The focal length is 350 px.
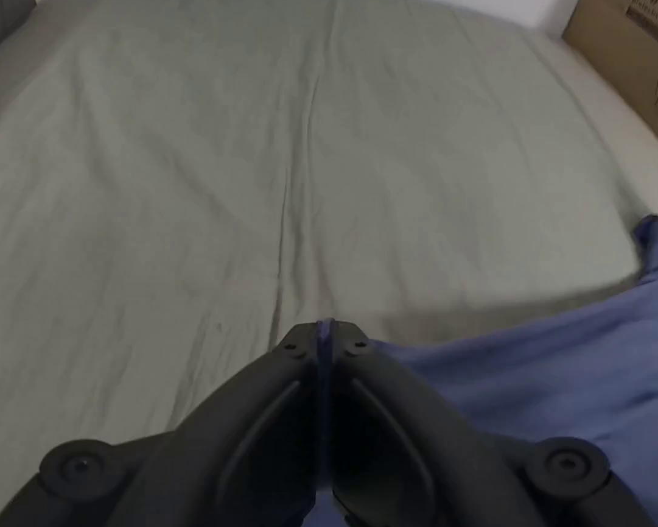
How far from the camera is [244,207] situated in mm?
268

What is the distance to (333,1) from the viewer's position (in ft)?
1.728

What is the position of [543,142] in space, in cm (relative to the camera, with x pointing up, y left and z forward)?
(15.1, -29.8, 39.6)

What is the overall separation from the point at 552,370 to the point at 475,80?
0.432 m

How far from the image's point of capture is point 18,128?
26.1cm

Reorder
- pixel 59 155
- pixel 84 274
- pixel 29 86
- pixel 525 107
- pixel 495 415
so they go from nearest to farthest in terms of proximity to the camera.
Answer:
pixel 495 415
pixel 84 274
pixel 59 155
pixel 29 86
pixel 525 107

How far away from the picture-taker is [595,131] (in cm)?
45.6

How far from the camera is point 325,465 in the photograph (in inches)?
3.84

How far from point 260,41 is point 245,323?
392mm

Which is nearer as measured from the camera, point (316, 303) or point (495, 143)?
point (316, 303)

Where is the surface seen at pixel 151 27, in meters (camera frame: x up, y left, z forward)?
(0.345, 0.277, 0.394)

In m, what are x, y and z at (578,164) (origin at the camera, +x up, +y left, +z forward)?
(0.118, -0.349, 0.388)

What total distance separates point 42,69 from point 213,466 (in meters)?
0.543

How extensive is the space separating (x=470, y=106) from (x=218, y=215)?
0.351 metres

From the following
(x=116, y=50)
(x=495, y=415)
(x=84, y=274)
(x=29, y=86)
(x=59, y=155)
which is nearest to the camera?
(x=495, y=415)

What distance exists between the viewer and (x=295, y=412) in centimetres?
8.3

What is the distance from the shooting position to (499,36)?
0.594m

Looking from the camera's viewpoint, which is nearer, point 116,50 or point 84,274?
point 84,274

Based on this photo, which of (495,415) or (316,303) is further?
(316,303)

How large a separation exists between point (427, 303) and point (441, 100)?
0.284m

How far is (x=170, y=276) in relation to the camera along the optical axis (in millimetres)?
230

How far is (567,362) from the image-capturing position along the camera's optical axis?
20.8cm

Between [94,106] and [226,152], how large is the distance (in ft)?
0.583
